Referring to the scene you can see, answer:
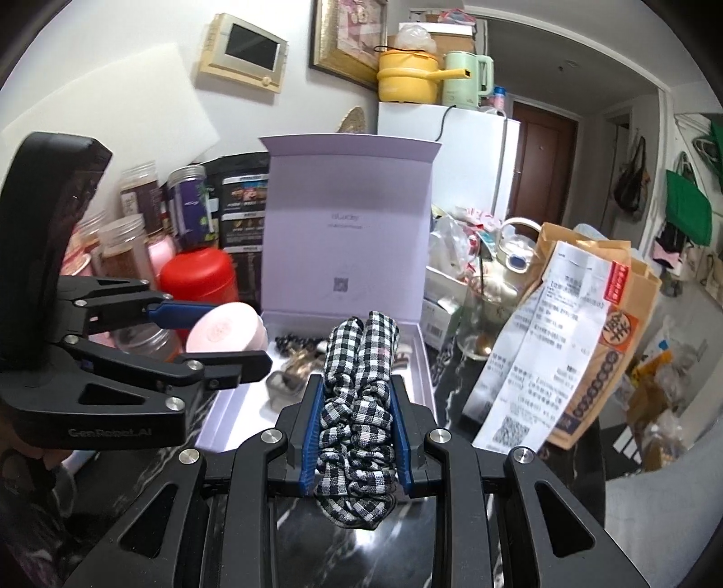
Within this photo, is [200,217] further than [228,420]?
Yes

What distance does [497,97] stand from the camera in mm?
746

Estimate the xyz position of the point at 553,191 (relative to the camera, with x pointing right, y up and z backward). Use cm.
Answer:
(256.8, 153.0, -270.4)

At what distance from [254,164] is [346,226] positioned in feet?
0.546

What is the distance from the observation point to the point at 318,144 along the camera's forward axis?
308mm

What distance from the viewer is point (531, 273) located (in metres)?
0.272

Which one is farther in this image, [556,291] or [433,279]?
[433,279]

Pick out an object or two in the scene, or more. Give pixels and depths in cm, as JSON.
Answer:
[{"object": "black marble table", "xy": [289, 511], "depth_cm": 21.1}, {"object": "black-and-white checked fabric scrunchie", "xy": [357, 389], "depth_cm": 10.7}]

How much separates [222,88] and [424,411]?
63.7 cm

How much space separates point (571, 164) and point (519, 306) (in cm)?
376.3

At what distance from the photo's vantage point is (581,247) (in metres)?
0.208

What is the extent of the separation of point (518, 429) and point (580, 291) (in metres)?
0.158

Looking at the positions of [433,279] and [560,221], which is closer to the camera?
[433,279]

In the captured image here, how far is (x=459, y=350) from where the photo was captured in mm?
423

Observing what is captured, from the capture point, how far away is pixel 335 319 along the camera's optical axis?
0.383 meters

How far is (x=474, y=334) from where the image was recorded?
0.417m

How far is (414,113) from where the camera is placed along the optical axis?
2.573 feet

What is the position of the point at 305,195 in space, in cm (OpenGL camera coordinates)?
(-6.8, 15.2, -34.9)
